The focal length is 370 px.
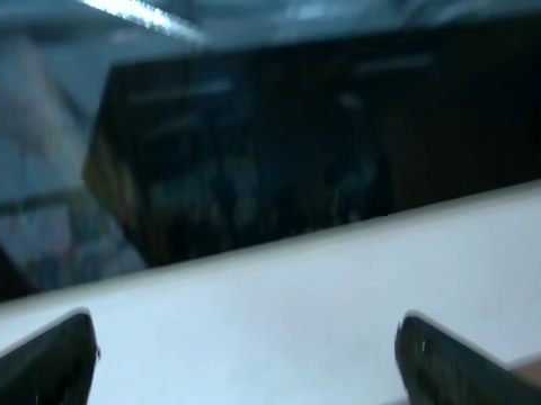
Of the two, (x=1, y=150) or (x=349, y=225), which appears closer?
(x=1, y=150)

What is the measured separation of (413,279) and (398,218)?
0.132 m

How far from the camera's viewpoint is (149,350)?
0.655 metres

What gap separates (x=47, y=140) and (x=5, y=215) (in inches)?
6.25

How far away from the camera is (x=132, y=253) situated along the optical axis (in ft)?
2.262

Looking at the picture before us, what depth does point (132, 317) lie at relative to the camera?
2.129ft

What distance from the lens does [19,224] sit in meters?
0.640

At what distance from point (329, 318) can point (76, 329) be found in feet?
2.340

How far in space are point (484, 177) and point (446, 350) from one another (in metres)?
0.936

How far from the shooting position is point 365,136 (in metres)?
0.809

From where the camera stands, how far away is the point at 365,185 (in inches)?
31.82

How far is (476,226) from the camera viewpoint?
0.840 metres

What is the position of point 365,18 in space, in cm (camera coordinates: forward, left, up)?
(80.2, -20.4, 39.8)

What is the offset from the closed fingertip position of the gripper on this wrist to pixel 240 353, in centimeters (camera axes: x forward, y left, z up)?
(60.2, 5.1, -25.7)

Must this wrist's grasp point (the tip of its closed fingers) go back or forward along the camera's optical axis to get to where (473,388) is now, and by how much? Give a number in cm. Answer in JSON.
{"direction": "back", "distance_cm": 2.8}

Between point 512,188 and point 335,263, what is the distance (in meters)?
0.494

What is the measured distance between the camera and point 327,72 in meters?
0.783

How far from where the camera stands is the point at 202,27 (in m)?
0.708

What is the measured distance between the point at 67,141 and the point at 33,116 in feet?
0.241

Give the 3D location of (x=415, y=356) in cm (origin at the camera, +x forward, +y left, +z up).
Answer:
(8.7, -3.3, -3.6)

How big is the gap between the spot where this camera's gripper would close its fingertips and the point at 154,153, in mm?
655

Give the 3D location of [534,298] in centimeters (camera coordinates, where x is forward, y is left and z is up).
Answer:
(87.5, -60.4, -22.1)

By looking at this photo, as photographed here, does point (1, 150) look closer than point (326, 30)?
Yes

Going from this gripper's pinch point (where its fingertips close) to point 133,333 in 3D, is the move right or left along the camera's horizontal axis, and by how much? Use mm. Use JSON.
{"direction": "left", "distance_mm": 242}
